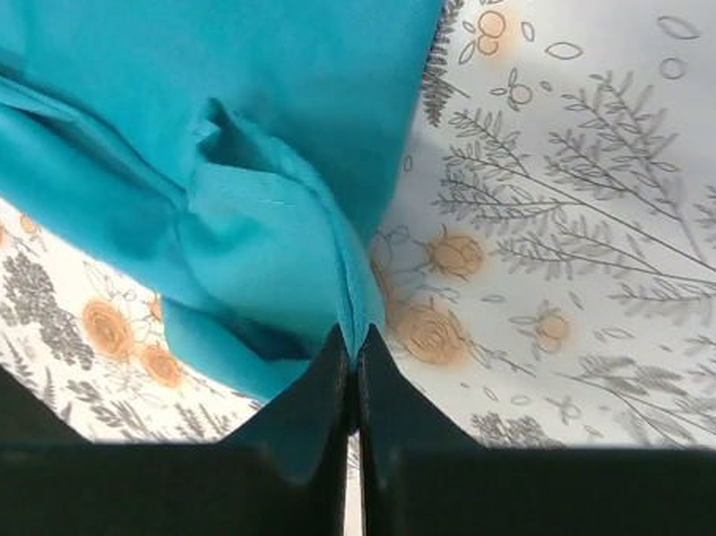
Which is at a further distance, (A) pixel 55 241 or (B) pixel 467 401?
(A) pixel 55 241

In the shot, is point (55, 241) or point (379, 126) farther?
point (55, 241)

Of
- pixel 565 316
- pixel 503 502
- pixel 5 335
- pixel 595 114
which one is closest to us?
pixel 503 502

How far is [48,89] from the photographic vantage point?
29.0 cm

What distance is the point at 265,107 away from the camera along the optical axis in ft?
0.79

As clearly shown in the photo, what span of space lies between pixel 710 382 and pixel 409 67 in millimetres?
149

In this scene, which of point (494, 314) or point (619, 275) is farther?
point (494, 314)

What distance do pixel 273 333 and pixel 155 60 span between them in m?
0.12

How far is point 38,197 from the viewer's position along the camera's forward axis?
294 mm

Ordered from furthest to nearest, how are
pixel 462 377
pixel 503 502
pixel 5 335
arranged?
pixel 5 335 > pixel 462 377 > pixel 503 502

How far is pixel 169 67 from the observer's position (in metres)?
0.25

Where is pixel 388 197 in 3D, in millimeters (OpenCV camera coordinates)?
(12, -27, 240)

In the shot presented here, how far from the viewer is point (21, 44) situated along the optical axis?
290 millimetres

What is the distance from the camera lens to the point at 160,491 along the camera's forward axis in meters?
0.03

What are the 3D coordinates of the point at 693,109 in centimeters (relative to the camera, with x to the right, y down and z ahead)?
(9.9, -4.7, 18.0)

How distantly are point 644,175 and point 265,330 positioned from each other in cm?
15.1

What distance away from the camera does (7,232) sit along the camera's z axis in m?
0.37

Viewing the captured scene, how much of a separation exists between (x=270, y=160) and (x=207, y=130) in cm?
3.2

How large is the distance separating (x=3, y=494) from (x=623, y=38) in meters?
0.20

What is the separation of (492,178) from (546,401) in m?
0.09

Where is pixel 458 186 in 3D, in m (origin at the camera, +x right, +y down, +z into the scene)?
(0.036, -0.030, 0.226)

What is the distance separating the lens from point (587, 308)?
0.22m

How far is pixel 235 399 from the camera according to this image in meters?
0.33
